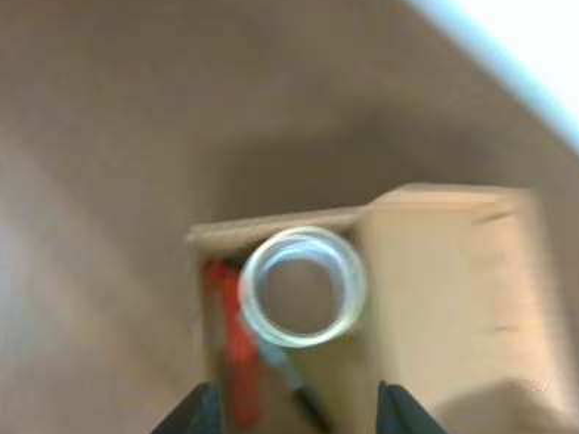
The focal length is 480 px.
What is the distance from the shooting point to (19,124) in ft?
1.504

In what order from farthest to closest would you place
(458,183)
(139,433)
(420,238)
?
(458,183) > (139,433) > (420,238)

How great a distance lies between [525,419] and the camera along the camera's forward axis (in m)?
0.420

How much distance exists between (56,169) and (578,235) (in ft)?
1.648

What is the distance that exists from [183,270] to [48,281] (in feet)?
0.392

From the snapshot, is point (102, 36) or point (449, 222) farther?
point (102, 36)

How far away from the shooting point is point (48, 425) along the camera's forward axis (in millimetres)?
401

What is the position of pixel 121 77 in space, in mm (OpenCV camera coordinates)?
(-163, -136, 474)

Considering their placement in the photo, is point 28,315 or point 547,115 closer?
point 28,315

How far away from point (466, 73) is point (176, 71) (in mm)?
294

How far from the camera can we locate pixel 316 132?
0.471 m

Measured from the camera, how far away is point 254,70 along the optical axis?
482 millimetres

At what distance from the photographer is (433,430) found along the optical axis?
0.230 ft

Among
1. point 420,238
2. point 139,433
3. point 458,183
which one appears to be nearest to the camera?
point 420,238

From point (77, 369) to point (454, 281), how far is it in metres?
0.322

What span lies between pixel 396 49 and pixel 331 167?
147 mm

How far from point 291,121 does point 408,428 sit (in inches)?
16.54

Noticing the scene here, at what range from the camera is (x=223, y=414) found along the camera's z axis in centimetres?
40.8

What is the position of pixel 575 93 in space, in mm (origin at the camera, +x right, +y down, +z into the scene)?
(291, -125, 480)

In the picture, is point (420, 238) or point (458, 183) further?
point (458, 183)

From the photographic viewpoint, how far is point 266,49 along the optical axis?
488mm

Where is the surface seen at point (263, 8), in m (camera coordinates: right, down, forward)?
(-0.026, -0.215, 0.499)

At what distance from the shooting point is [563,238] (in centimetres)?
45.7
